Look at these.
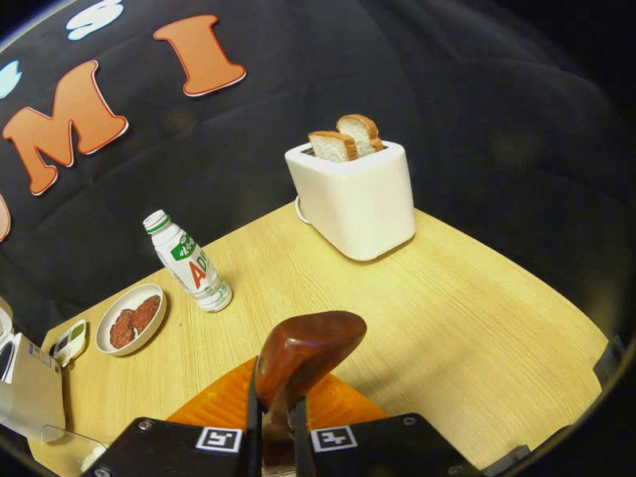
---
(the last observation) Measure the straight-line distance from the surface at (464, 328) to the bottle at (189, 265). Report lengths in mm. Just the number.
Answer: 368
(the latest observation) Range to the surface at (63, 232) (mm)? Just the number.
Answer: 454
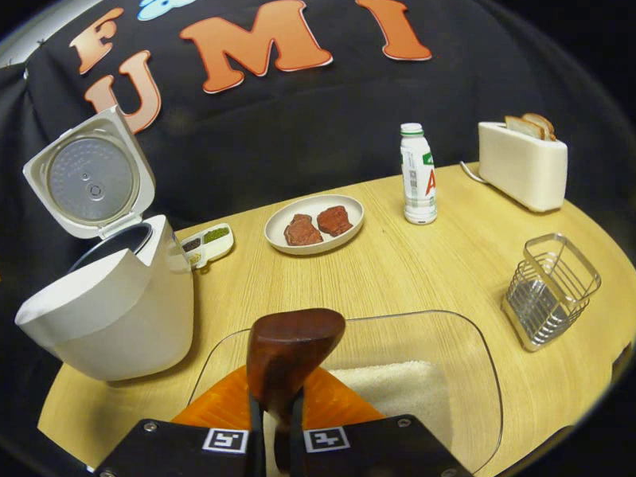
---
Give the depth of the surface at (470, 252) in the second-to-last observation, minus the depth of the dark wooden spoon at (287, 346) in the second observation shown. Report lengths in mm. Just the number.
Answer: 254
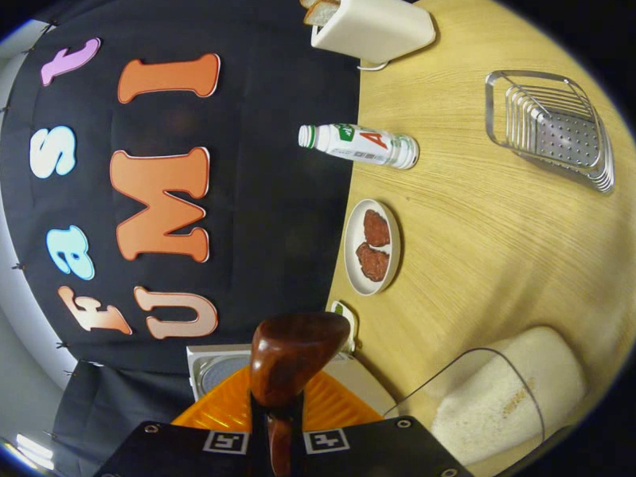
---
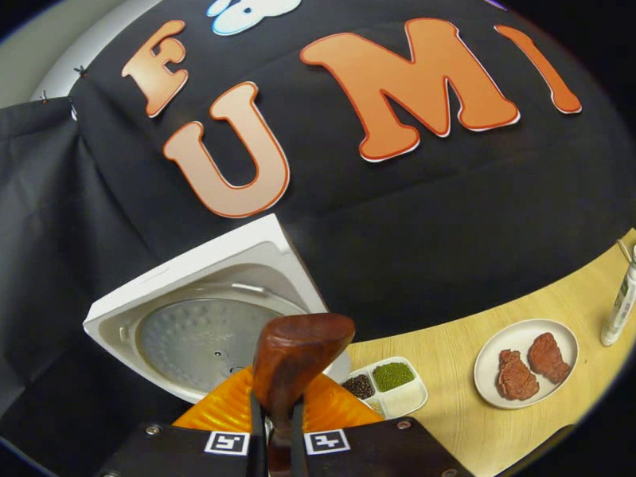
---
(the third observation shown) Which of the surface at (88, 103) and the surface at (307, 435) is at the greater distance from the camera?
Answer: surface at (88, 103)
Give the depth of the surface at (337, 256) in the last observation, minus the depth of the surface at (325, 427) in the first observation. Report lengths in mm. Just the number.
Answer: 520
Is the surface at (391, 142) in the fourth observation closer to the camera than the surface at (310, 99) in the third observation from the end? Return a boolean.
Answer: true
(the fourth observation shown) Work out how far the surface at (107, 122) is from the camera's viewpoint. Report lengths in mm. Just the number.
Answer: 532
